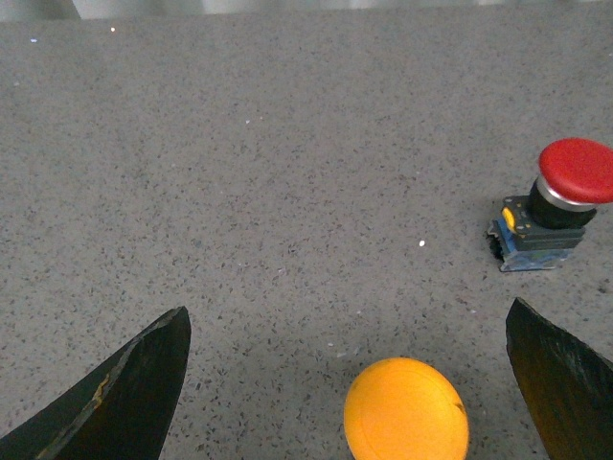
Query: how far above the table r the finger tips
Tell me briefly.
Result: The tips are 0.108 metres up.
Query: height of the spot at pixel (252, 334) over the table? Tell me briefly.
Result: Its height is 0.000 metres.
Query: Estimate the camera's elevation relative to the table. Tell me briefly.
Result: It's 0.202 metres up.
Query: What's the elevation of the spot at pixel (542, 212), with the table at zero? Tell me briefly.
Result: It's 0.050 metres up.
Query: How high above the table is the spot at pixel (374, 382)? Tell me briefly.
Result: It's 0.074 metres up.
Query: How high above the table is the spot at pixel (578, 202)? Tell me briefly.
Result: It's 0.066 metres up.
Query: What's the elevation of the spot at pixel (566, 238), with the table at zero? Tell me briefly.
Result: Its height is 0.034 metres.
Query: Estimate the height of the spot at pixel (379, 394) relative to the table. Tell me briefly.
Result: Its height is 0.074 metres.
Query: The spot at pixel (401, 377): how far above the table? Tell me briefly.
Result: It's 0.075 metres up.
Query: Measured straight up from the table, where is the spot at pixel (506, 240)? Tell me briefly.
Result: Its height is 0.020 metres.
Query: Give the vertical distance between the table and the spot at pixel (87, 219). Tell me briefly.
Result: It's 0.000 metres up.
